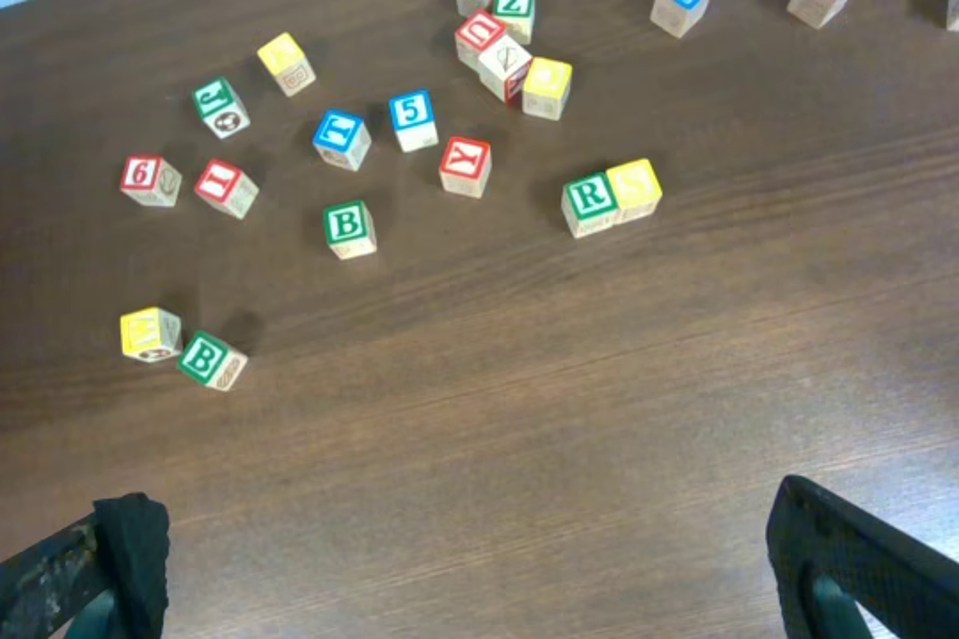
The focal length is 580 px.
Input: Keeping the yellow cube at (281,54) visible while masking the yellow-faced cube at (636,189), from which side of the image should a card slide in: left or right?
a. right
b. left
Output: a. right
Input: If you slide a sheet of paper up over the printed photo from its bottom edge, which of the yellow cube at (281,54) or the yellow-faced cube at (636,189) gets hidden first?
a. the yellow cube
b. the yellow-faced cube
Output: b. the yellow-faced cube
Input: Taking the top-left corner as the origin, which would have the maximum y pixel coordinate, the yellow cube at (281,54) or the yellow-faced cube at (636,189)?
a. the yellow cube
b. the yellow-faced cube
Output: b. the yellow-faced cube
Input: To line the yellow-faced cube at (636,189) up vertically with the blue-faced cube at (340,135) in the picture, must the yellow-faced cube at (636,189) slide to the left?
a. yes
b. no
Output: a. yes
